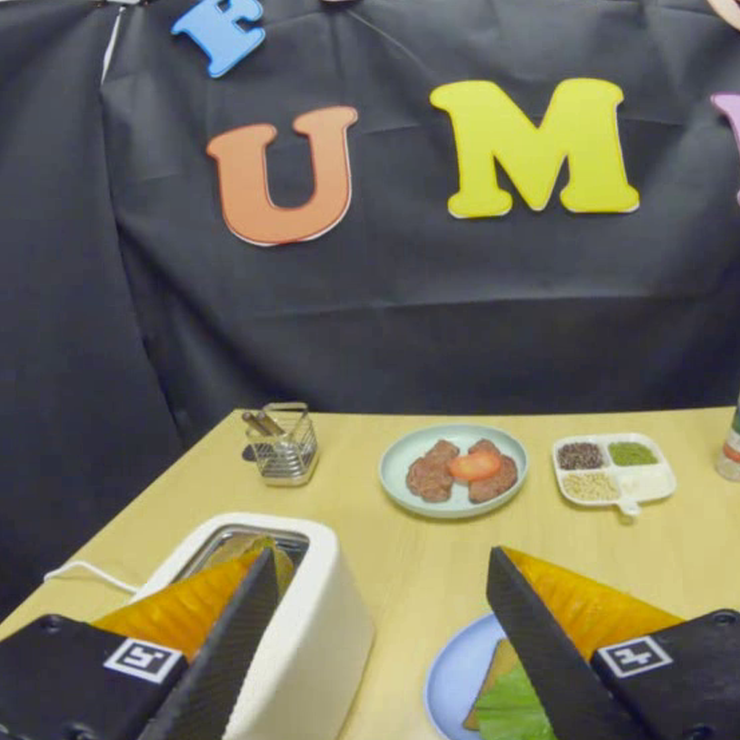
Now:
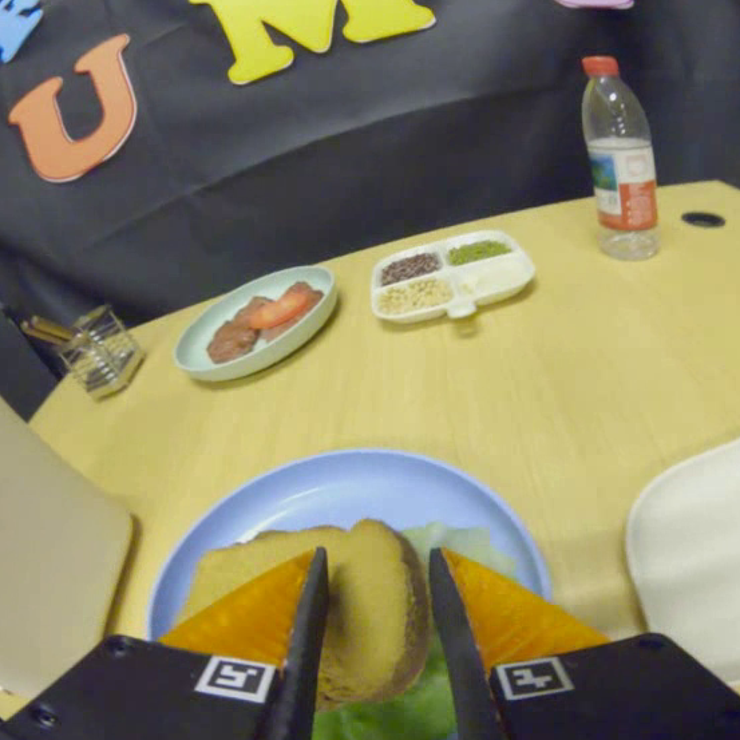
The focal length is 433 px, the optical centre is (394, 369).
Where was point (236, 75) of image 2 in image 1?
[455, 206]
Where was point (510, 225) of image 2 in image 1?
[652, 428]
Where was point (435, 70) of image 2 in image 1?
[625, 259]
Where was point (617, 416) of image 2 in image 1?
[707, 595]
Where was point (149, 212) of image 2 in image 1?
[335, 311]
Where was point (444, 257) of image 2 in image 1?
[607, 451]
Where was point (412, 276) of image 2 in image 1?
[586, 466]
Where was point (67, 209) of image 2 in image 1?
[247, 272]
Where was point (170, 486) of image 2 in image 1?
[394, 598]
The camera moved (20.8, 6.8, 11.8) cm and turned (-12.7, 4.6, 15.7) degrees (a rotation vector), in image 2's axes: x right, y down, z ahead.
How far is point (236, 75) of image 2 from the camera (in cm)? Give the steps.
In image 1: (455, 206)
Lens distortion: too large to triangulate
Depth by eye ≈ 49.7 cm
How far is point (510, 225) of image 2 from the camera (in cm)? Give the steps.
In image 1: (652, 428)
Lens distortion: too large to triangulate
Depth by eye ≈ 53.3 cm
